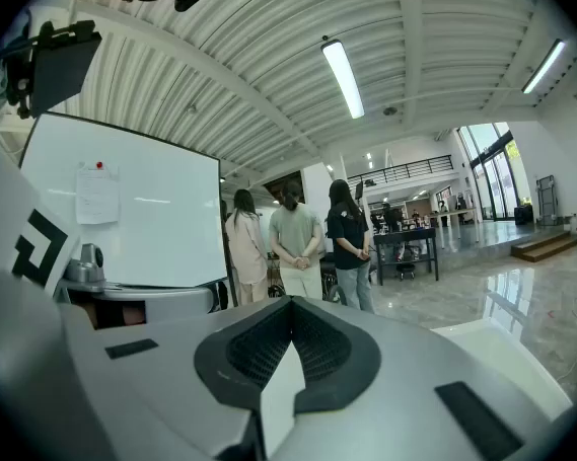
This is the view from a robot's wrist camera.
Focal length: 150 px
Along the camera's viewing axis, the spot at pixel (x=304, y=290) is 1.3 m out.
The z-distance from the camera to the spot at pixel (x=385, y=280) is 2.4 m.
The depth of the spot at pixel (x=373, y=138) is 2.4 m.
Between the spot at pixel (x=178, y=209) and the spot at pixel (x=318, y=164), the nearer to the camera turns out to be the spot at pixel (x=178, y=209).
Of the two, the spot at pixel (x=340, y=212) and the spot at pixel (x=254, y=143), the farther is the spot at pixel (x=254, y=143).
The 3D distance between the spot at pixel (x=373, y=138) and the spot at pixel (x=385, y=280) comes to 2.7 m.
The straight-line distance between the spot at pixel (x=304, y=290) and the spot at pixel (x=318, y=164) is 3.1 m.
